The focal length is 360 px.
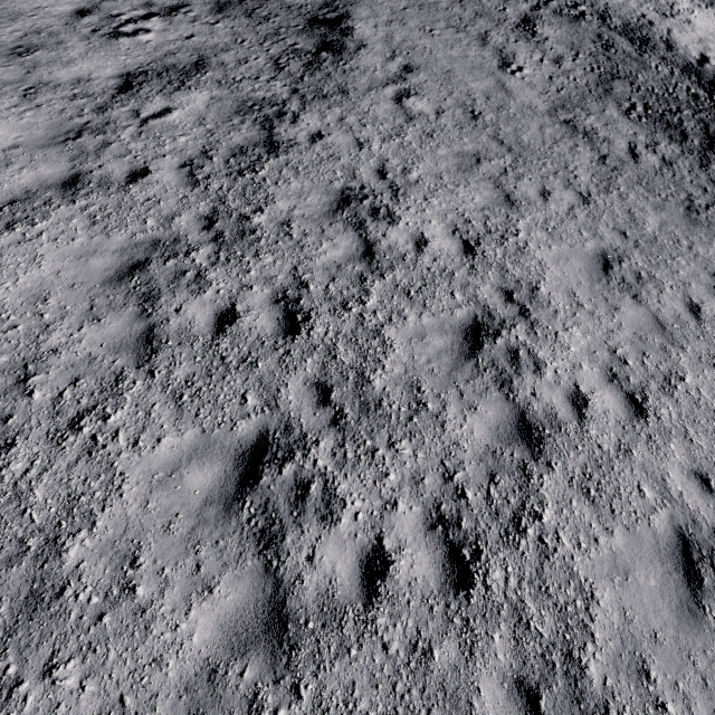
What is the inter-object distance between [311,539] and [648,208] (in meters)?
11.1

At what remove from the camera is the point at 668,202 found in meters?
9.38

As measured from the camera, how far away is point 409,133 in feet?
31.2

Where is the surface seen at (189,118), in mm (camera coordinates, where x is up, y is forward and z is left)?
(5619, 8422, 3961)

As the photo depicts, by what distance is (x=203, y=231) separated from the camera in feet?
21.7

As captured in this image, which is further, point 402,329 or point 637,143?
point 637,143

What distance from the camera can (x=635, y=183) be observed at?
966 cm

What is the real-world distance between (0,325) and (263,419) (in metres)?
4.01

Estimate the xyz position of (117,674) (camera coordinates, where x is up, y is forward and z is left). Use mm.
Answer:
(-3026, 3416, 2290)

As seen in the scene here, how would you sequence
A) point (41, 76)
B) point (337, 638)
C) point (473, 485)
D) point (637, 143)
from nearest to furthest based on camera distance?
1. point (337, 638)
2. point (473, 485)
3. point (41, 76)
4. point (637, 143)

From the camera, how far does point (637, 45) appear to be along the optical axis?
563 inches

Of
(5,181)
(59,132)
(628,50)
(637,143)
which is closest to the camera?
(5,181)

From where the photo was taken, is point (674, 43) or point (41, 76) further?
point (674, 43)

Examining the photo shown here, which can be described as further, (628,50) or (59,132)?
(628,50)

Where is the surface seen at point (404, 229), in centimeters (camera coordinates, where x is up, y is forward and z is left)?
(266, 745, -99)

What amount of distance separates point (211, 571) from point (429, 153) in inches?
386

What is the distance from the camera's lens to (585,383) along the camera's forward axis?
6000 millimetres

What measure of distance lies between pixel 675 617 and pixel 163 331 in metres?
7.74

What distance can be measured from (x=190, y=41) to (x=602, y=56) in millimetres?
14634

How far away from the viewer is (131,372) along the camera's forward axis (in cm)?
500

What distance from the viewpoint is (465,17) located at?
45.2 ft

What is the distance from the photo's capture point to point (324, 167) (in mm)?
8211

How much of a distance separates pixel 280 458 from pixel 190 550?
1381 mm
